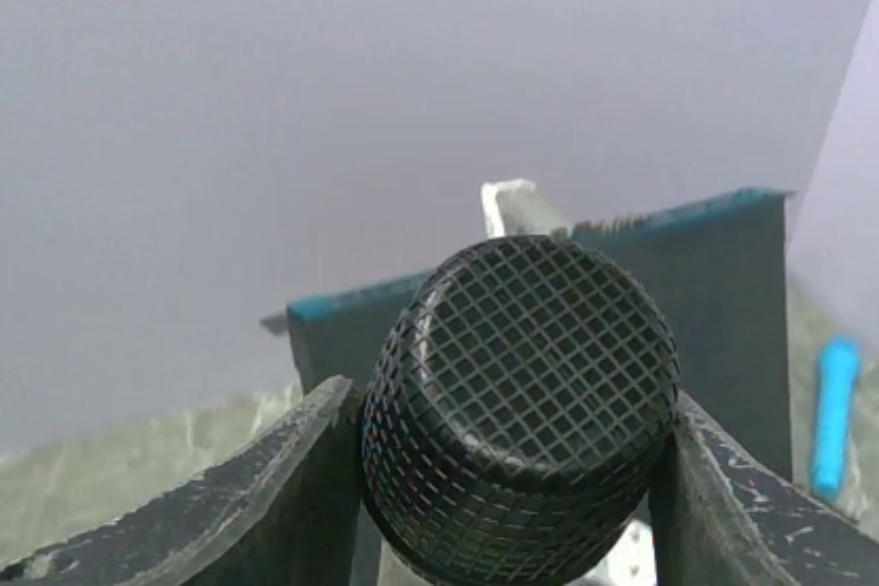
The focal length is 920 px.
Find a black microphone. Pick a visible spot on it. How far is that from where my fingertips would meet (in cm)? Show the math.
Where the fingertips would meet: pixel (515, 403), depth ≈ 14.9 cm
Black microphone: pixel (519, 405), depth ≈ 11.7 cm
Forward = object depth - fingertip depth = 11.7 - 14.9 = -3.2 cm
Right of the fingertips ≈ 0.2 cm
Down from the fingertips ≈ -0.3 cm
Straight-line distance = sqrt(forward^2 + right^2 + down^2) = sqrt((-3.2)^2 + 0.2^2 + (-0.3)^2) = 3.2 cm
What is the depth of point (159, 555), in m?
0.079
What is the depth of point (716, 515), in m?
0.093
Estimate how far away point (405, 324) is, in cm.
12.3
